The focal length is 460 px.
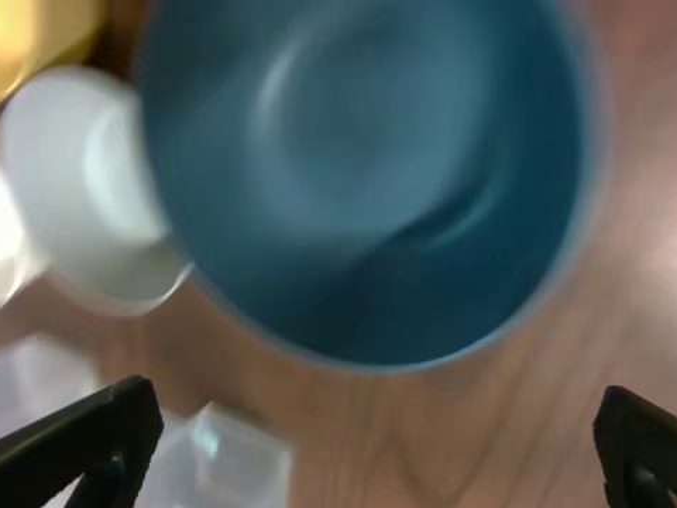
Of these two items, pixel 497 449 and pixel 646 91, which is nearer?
pixel 646 91

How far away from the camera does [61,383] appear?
0.38 metres

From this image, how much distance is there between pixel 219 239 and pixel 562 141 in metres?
0.15

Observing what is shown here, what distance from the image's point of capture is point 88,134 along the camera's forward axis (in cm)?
26.8

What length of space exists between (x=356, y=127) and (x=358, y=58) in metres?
0.03

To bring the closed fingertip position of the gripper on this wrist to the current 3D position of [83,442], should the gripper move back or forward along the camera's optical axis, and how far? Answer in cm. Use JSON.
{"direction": "back", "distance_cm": 1.9}

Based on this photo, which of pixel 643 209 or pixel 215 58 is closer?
pixel 643 209

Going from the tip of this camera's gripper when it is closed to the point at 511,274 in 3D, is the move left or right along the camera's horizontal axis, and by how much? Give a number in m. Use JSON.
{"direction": "right", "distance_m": 0.063}

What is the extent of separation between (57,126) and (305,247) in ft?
0.49

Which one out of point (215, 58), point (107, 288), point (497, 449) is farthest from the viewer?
point (107, 288)

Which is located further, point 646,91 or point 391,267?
point 391,267

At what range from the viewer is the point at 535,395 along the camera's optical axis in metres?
0.23

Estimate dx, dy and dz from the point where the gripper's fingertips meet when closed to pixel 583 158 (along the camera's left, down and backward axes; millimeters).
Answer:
(-78, -67, -57)

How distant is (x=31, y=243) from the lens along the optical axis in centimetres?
26.5

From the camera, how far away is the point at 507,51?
177mm

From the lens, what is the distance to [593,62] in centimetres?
16.9

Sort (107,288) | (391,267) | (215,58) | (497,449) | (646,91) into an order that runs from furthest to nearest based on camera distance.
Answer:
(107,288) > (497,449) > (391,267) > (215,58) > (646,91)

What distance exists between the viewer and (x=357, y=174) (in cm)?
22.3

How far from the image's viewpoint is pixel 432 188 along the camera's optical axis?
0.21 metres

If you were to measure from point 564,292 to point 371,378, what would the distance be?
11.9 centimetres

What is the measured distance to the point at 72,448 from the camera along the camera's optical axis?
0.241 ft

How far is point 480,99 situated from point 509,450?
7.42 inches

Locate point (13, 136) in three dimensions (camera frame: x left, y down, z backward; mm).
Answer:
(167, -61, -247)

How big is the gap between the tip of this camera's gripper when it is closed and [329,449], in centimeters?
22.8

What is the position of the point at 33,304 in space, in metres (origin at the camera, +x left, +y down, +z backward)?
(0.231, 0.038, -0.363)

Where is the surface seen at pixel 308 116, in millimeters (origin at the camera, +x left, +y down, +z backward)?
(14, -66, -222)

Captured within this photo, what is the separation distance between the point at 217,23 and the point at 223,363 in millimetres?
206
